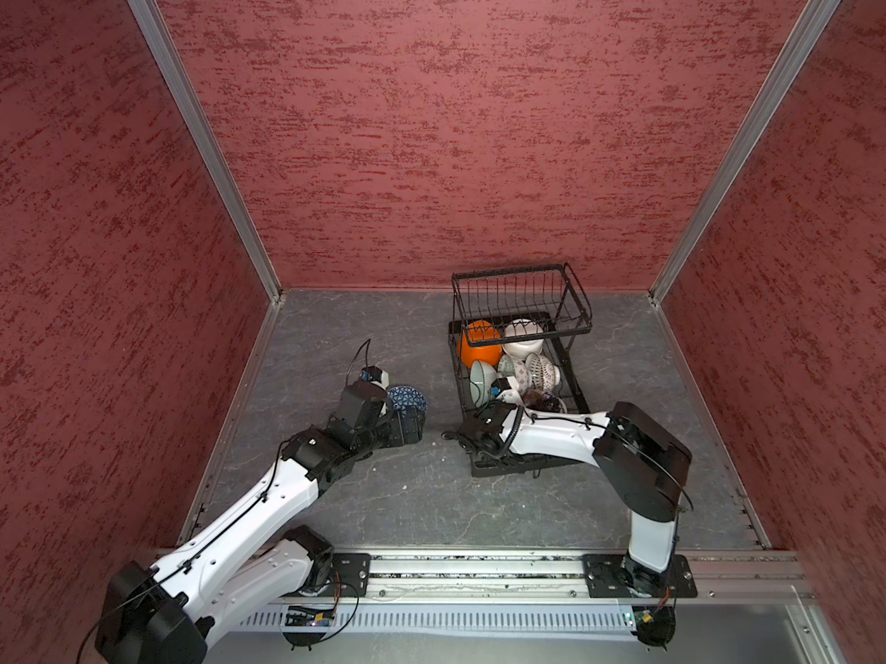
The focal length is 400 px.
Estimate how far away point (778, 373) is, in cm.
82.2
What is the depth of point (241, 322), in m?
1.095
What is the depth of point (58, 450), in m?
0.577
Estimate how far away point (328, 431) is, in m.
0.607
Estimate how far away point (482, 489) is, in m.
0.860
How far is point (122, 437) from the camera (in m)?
0.687
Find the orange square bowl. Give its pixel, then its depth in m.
(492, 356), 1.012 m
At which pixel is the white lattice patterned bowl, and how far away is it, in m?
(542, 375), 0.922 m
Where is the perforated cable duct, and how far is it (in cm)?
(611, 617), 71.8 cm
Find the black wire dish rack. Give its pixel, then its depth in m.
(492, 309), 0.927 m
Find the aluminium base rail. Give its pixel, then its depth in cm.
(395, 575), 76.4 cm
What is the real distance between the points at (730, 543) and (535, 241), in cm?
81.1
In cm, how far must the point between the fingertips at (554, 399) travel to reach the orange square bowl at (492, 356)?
21.2
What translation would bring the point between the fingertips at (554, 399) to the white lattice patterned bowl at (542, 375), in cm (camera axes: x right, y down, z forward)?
-0.8, -4.3, 6.9
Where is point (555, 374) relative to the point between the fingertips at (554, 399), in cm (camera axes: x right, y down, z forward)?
2.9, -4.3, 9.7
